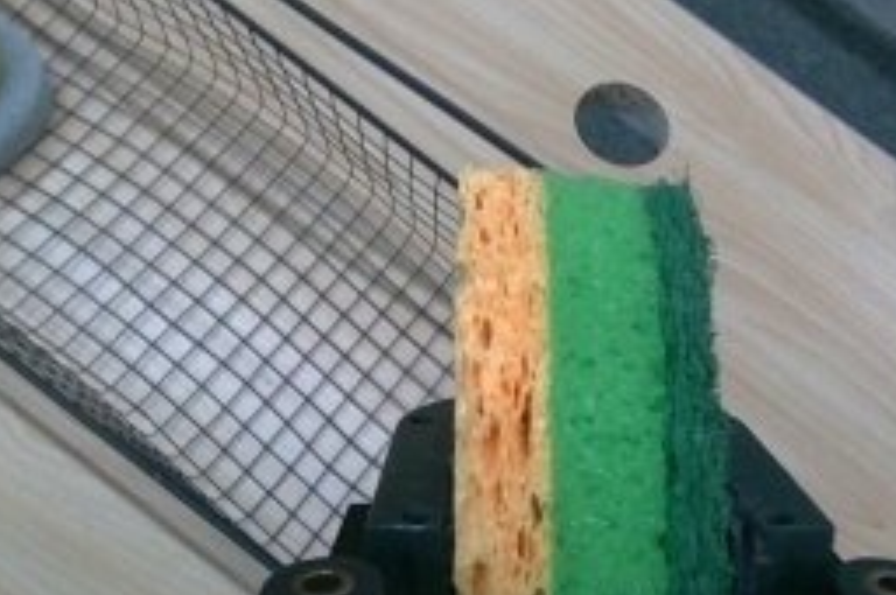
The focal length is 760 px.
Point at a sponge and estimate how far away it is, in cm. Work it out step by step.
Location: (589, 425)
Edge pixels: (455, 500), (724, 502)
Apparent size = sqrt((724 - 455)^2 + (502 - 500)^2) = 269 px
True size: about 2.6 cm
Distance from the camera = focal length * true size / apparent size = 760 * 2.6 / 269 = 7.3 cm
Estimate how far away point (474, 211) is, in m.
0.08
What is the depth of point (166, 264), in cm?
32.5
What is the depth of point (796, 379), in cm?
35.9
